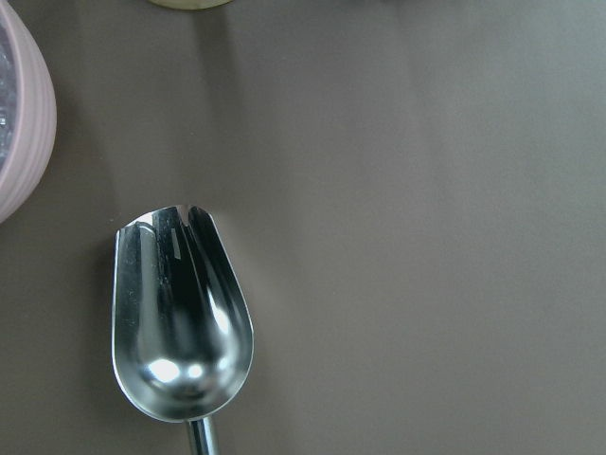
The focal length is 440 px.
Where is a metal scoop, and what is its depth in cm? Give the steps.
Position in the image: (182, 327)
Edges: (182, 206), (182, 421)
Span in the image = 421 - 206 = 215 px
Physical span: about 14.9 cm
Depth = focal length * physical span / span in the image = 440 * 14.9 / 215 = 30.5 cm
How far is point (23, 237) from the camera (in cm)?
33.3
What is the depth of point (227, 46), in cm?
32.9
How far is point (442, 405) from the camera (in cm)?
33.7
